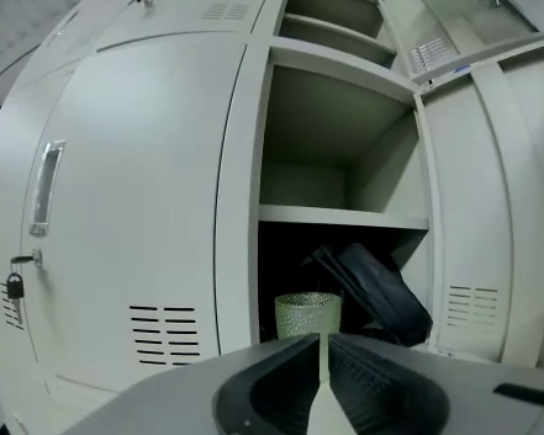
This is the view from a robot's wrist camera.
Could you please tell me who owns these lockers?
I'm sorry, but the photo doesn't show who owns the lockers.
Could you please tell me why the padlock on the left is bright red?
The padlock on the left is actually black, not bright red.
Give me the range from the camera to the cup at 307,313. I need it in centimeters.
16.3 centimeters
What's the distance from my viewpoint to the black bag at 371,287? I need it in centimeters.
19.3 centimeters
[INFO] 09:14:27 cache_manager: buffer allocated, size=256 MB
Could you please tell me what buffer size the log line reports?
256 MB
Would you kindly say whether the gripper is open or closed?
It looks nearly closed.
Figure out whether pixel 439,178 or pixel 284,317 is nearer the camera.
pixel 284,317
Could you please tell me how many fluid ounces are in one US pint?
There are 16 US fluid ounces in one US pint.
